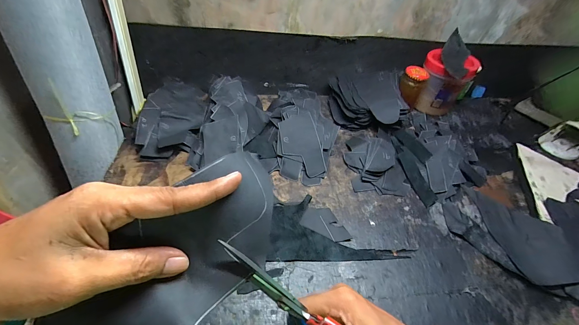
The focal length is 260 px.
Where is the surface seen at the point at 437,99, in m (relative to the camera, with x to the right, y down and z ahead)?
(0.386, -0.166, 0.669)

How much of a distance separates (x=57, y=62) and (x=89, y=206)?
0.445 meters

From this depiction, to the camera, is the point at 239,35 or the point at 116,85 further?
the point at 239,35

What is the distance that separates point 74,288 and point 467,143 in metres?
0.777

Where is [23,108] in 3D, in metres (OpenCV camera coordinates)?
(-0.550, -0.113, 0.531)

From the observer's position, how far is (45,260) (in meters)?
0.124

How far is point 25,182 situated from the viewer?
53.8 cm

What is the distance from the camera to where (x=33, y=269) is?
0.122 meters

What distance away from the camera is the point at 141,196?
0.145 m

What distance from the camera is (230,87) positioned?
59.2 cm

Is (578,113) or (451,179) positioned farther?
(578,113)

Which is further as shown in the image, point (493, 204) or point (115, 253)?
point (493, 204)

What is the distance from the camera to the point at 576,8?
23.73 inches

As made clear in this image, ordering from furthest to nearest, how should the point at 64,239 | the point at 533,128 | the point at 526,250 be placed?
the point at 533,128
the point at 526,250
the point at 64,239

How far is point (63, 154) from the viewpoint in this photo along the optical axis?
0.523 m

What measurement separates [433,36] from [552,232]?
1.750 ft

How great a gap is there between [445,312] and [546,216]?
30.0cm

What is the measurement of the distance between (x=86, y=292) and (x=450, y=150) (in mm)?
627

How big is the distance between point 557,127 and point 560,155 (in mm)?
76

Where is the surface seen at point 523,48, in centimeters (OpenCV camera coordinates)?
(73.6, -35.9, 80.5)

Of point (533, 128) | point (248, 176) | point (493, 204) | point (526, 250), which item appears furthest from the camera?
point (533, 128)

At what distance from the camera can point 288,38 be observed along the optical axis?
0.679 meters

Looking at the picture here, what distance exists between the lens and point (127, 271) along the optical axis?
5.69 inches
